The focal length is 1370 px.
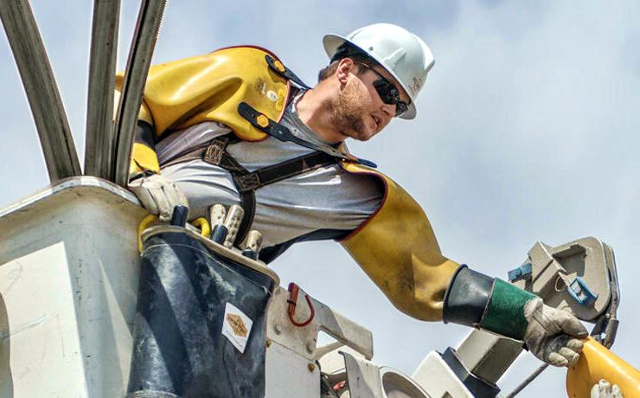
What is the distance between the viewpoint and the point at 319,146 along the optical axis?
19.6 ft

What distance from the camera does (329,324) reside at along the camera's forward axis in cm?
516

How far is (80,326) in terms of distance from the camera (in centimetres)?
390

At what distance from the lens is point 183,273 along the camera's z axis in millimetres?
4047

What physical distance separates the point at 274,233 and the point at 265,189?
0.68 feet

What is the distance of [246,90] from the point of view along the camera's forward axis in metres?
5.81

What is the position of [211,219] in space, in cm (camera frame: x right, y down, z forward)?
(-38, 7, 475)

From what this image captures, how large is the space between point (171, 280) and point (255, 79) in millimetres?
2009

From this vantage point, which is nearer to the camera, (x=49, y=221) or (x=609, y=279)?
(x=49, y=221)

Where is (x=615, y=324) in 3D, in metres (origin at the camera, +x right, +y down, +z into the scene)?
(1.30, 0.55, 6.05)

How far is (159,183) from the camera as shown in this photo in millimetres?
4430

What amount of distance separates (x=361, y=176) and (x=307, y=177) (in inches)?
11.8

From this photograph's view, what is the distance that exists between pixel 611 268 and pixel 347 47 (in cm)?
157

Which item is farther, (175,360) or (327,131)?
(327,131)

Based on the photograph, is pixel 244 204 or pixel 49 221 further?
pixel 244 204

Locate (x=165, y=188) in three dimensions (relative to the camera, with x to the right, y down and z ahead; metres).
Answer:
(-0.49, -0.03, 4.39)

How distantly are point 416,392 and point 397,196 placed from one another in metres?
0.98

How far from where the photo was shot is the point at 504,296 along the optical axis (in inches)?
231

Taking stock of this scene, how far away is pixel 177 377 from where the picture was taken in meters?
3.84

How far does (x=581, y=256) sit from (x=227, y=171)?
1.75 metres

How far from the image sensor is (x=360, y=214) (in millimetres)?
6121
